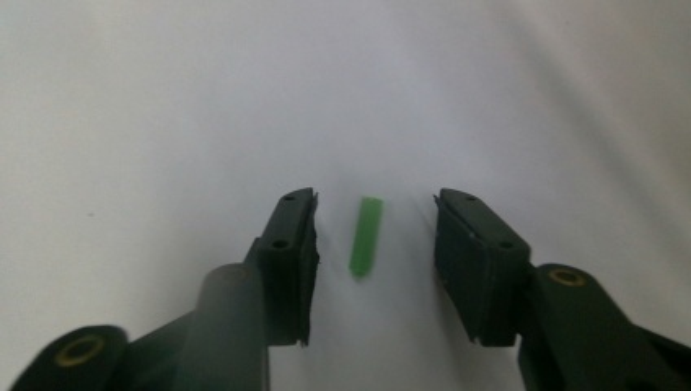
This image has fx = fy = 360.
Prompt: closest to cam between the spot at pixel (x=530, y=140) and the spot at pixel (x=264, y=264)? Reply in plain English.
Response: The spot at pixel (x=530, y=140) and the spot at pixel (x=264, y=264) differ in depth, and the closer of them is the spot at pixel (x=264, y=264).

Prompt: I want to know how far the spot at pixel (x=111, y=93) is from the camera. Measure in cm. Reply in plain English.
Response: Measured from the camera, the spot at pixel (x=111, y=93) is 14.2 cm away.

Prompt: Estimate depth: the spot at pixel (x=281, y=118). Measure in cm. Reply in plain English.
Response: The distance between the lens and the spot at pixel (x=281, y=118) is 12.9 cm.

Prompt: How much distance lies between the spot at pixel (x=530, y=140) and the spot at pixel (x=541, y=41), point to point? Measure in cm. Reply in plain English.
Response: Going straight from the spot at pixel (x=530, y=140) to the spot at pixel (x=541, y=41) covers 3.5 cm.

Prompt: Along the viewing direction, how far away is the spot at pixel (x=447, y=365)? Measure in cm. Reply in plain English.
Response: The estimated depth of the spot at pixel (x=447, y=365) from the camera is 10.7 cm.

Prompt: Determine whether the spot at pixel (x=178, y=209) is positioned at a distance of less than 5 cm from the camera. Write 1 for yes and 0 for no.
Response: 0

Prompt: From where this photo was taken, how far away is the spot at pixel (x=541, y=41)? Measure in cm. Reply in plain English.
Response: The distance between the lens and the spot at pixel (x=541, y=41) is 11.9 cm.

